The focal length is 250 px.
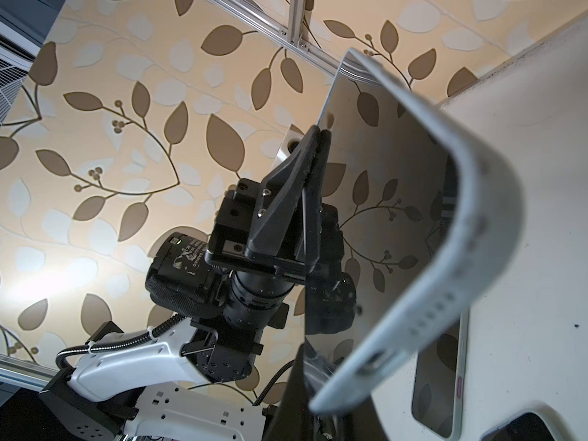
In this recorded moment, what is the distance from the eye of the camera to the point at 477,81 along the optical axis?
48.4 centimetres

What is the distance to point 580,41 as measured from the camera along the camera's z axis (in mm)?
276

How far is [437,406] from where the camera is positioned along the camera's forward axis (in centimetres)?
27.9

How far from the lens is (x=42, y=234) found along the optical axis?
27.96 inches

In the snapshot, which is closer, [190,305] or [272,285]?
[272,285]

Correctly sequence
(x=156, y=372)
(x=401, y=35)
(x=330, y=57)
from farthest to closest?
(x=330, y=57)
(x=401, y=35)
(x=156, y=372)

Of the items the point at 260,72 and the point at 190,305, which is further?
the point at 260,72

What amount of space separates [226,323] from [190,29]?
766 millimetres

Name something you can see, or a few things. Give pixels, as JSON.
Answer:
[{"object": "dark screen", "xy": [384, 172]}, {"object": "pale grey phone case", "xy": [479, 229]}]

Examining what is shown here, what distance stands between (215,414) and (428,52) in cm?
76.9

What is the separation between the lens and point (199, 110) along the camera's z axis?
0.718 m

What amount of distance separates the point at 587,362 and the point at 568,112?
0.875 feet

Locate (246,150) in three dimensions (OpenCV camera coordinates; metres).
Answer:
(-0.129, -0.189, 0.730)

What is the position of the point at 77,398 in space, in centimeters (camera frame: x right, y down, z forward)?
(-26.6, 20.8, 35.3)

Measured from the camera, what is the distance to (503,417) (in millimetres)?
216

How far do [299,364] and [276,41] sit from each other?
836 mm

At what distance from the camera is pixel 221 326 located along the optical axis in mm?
262

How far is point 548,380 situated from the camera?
0.191m
